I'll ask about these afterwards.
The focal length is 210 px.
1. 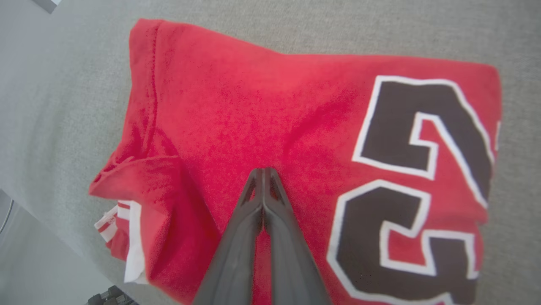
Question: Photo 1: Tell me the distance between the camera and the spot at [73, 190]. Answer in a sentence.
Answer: The depth at the spot at [73, 190] is 7.9 inches.

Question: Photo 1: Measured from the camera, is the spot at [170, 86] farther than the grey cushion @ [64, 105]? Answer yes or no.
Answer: No

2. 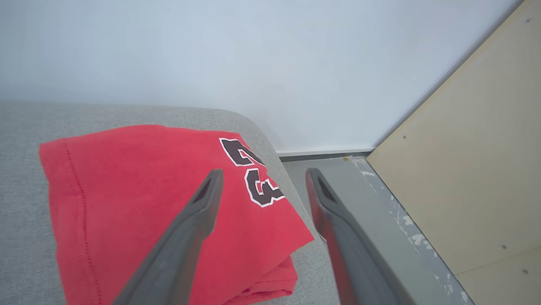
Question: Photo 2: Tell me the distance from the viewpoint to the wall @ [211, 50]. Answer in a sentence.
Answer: From where the picture was taken, the wall @ [211, 50] is about 16.2 inches away.

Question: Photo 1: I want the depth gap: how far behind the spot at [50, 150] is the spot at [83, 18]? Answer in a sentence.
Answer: The offset in depth of the spot at [83, 18] relative to the spot at [50, 150] is 2.2 inches.

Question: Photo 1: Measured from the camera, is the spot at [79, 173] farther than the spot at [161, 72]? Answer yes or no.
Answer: Yes

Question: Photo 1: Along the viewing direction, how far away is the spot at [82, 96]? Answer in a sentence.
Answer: The distance between the lens and the spot at [82, 96] is 8.9 inches.

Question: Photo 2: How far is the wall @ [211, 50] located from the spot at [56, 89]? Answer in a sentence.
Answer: The segment joining the wall @ [211, 50] and the spot at [56, 89] has a length of 11.4 inches.

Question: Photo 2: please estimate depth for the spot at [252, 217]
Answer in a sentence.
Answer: Along the camera's viewing axis, the spot at [252, 217] is 7.4 inches out.

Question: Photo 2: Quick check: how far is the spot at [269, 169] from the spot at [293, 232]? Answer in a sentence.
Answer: Measured point to point, the spot at [269, 169] and the spot at [293, 232] are 5.3 inches apart.

